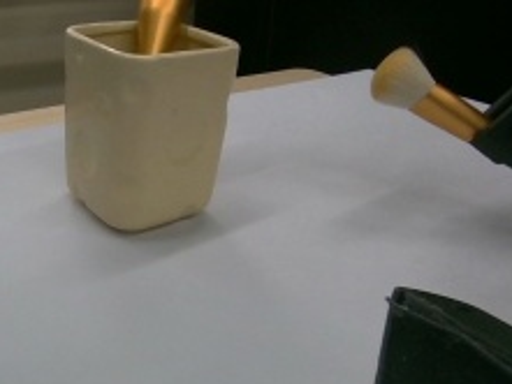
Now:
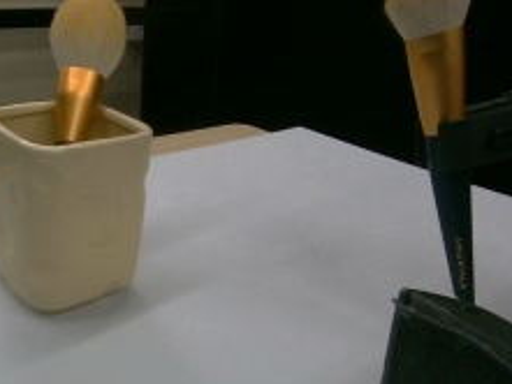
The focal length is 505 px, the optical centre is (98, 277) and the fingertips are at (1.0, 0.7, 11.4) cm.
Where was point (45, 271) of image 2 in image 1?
[127, 188]
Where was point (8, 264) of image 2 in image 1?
[88, 184]
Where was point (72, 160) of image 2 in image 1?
[164, 70]
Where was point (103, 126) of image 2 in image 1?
[184, 44]
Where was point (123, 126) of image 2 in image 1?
[207, 42]
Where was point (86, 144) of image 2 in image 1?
[178, 54]
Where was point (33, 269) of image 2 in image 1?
[116, 186]
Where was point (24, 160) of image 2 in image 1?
[114, 72]
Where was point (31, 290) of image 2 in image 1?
[111, 208]
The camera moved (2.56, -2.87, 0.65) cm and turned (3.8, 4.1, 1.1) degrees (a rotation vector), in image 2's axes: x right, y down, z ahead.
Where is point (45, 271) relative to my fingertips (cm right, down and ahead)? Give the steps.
Same point in image 1: (127, 188)
Lens distortion: small
Corrected for the turn = (127, 188) rotated by (-3.8, -4.1, -1.1) degrees = (89, 222)
Parallax in y = 222 - 271 = -49 px
Pixels from centre = 222 - 277 = -55 px
Depth = (focal length × move down - pixels from centre × move ahead) / parallax = (505 × (-2.87) - (-55) × 0.65) / (-49) = (-1449.35 - (-35.75)) / (-49) = -1413.6 / (-49) = 28.8 cm
Right of the camera = (x - centre x) × depth / focal length = (45 - 98) × 28.8 / 505 = -3.0 cm
Down from the camera = (y - centre y) × depth / focal length = (271 - 277) × 28.8 / 505 = -0.3 cm
Offset = (right, down, depth) - fingertips = (-3.0, -0.3, 28.8) - (1.0, 0.7, 11.4) = (-4.0, -1.0, 17.4) cm
Would closing now pinch that exact spot? no
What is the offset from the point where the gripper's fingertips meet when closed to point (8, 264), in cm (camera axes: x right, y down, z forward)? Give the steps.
Same point in image 1: (88, 184)
Lens distortion: small
Corrected for the turn = (88, 184) rotated by (-3.8, -4.1, -1.1) degrees = (51, 219)
Parallax in y = 219 - 264 = -45 px
Pixels from centre = 219 - 277 = -58 px
Depth = (focal length × move down - pixels from centre × move ahead) / parallax = (505 × (-2.87) - (-58) × 0.65) / (-45) = (-1449.35 - (-37.7)) / (-45) = -1411.65 / (-45) = 31.4 cm
Right of the camera = (x - centre x) × depth / focal length = (8 - 98) × 31.4 / 505 = -5.6 cm
Down from the camera = (y - centre y) × depth / focal length = (264 - 277) × 31.4 / 505 = -0.8 cm
Offset = (right, down, depth) - fingertips = (-5.6, -0.8, 31.4) - (1.0, 0.7, 11.4) = (-6.6, -1.5, 20.0) cm
Would closing now pinch that exact spot? no
